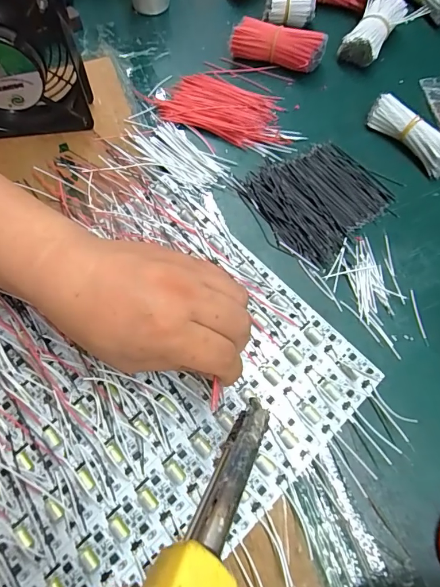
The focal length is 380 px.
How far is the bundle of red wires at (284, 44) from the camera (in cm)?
39.9
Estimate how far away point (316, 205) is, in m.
0.335
